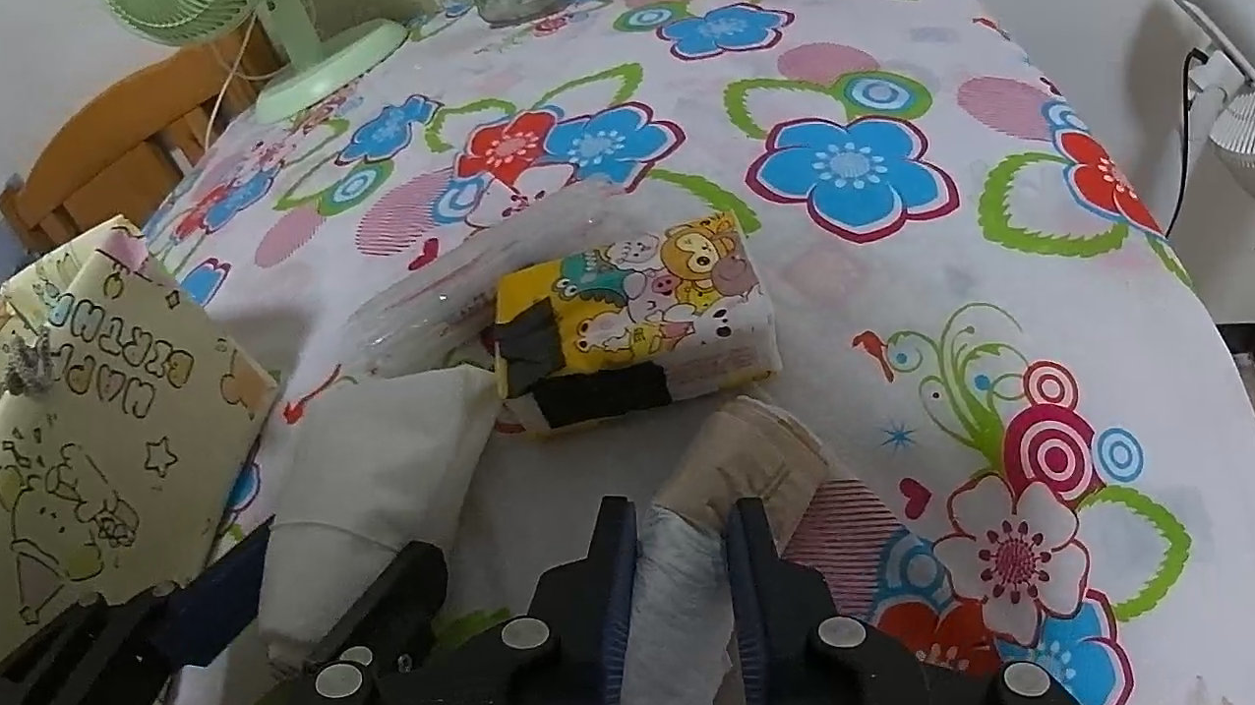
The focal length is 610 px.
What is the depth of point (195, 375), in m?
0.160
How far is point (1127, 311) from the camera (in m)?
0.159
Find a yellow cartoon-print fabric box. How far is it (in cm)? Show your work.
Position in the image: (653, 319)
Edge pixels: (494, 358), (765, 290)
Apparent size = √((765 − 494)² + (358 − 290)²) = 279 px
Real size ≈ 7.4 cm
Distance = focal length × real size / apparent size = 610 × 7.4 / 279 = 16.2 cm
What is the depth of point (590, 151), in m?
0.262
